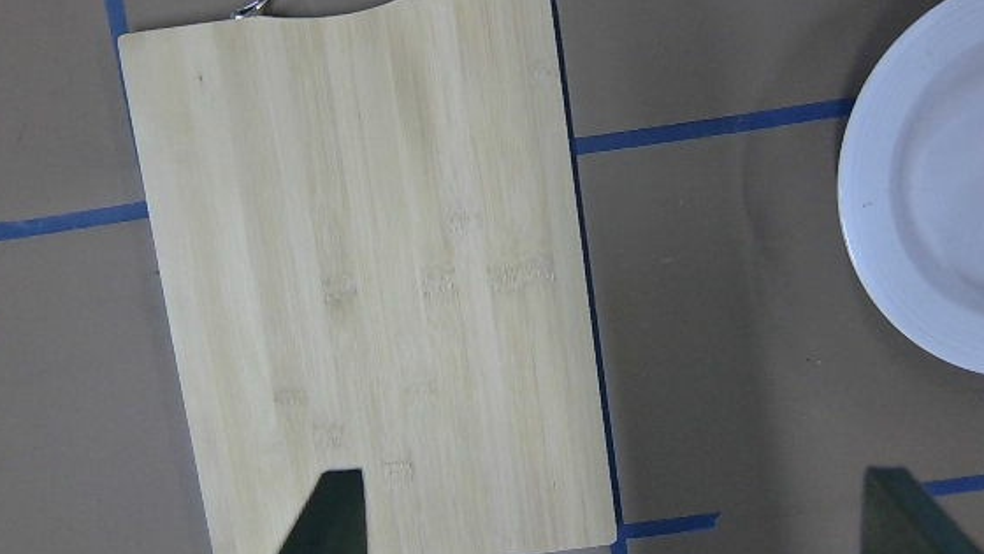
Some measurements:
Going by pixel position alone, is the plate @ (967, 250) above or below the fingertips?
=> above
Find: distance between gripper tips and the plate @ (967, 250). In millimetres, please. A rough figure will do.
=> 385mm
